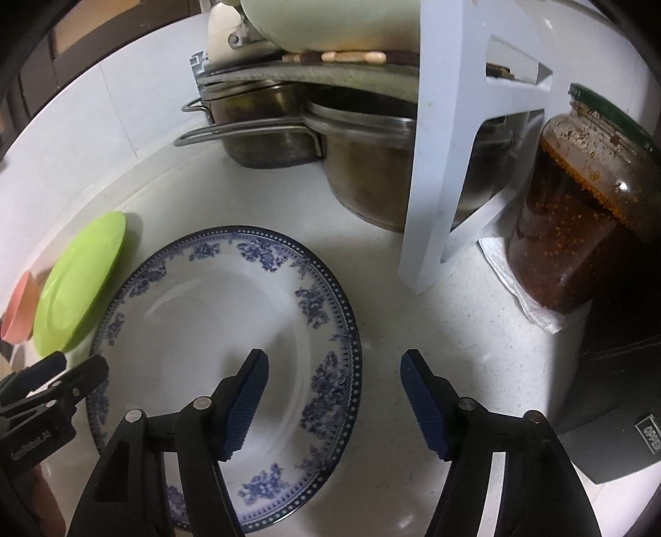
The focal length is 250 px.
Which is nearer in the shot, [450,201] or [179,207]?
[450,201]

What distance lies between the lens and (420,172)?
80mm

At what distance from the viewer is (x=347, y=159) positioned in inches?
6.21

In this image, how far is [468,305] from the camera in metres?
0.150

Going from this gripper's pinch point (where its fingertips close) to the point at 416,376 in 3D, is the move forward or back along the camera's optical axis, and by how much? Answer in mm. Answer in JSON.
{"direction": "back", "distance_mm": 37}

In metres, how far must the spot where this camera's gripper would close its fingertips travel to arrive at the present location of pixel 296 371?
0.025

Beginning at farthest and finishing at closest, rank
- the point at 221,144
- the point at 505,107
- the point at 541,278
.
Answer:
the point at 221,144 → the point at 541,278 → the point at 505,107

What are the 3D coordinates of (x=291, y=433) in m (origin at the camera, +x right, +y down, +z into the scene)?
(-0.021, 0.075, 0.109)

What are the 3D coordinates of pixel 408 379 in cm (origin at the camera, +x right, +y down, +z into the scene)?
(3.2, 4.2, 10.1)

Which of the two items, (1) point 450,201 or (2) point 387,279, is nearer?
(1) point 450,201

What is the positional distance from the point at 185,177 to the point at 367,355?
34.0cm

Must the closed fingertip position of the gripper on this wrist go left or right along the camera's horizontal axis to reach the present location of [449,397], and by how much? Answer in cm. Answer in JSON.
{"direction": "right", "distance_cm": 3.9}

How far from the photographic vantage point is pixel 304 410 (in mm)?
115

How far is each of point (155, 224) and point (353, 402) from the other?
0.284 meters

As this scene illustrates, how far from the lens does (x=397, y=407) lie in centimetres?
12.1

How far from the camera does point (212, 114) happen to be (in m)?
0.230

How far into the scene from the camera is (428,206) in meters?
0.088

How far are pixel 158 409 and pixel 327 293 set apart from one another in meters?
0.141

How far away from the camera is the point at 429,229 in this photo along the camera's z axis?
9.6cm

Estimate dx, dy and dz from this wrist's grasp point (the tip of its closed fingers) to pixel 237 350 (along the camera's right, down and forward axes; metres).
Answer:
(-0.061, 0.005, 0.017)

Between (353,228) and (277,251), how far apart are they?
0.210 feet

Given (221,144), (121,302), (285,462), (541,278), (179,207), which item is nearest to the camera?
(285,462)

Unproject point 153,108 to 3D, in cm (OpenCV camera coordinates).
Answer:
(-27.8, -26.8, 24.3)

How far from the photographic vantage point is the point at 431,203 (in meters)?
0.086

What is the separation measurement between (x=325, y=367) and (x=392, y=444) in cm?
5.5

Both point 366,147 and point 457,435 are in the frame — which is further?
point 366,147
